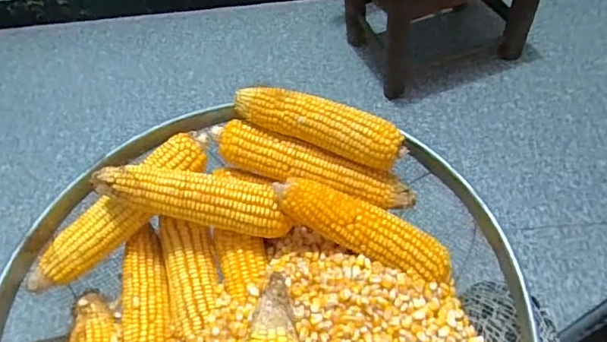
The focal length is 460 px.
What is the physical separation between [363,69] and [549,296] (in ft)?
2.15

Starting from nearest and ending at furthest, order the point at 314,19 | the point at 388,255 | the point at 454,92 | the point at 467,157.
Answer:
1. the point at 388,255
2. the point at 467,157
3. the point at 454,92
4. the point at 314,19

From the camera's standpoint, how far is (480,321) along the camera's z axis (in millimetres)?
476

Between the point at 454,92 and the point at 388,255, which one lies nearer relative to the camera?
the point at 388,255

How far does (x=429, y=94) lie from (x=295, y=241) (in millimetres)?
693

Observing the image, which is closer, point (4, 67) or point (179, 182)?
point (179, 182)

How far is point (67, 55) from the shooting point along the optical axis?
4.172 ft

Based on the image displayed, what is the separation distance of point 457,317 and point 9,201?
998 millimetres

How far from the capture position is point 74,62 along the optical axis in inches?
49.57

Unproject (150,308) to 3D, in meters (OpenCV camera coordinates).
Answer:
(-0.161, 0.145, 0.486)

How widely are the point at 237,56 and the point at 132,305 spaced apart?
0.87 meters

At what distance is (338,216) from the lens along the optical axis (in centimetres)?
46.1

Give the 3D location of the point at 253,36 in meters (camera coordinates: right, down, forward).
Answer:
(-0.136, -0.369, 1.260)

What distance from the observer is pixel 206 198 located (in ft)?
1.56

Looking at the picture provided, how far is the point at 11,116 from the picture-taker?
3.812ft

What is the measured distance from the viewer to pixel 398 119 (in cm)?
106.4

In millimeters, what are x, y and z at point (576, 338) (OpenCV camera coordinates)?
(364, 223, 614)

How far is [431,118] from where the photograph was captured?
105.7cm

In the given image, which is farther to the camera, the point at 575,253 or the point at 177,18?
the point at 177,18

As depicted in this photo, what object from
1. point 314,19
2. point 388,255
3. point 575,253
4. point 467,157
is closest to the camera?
point 388,255

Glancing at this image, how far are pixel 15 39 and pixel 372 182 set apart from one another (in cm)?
127.2

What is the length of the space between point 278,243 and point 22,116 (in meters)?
0.96

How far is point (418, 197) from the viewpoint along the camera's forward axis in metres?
0.93
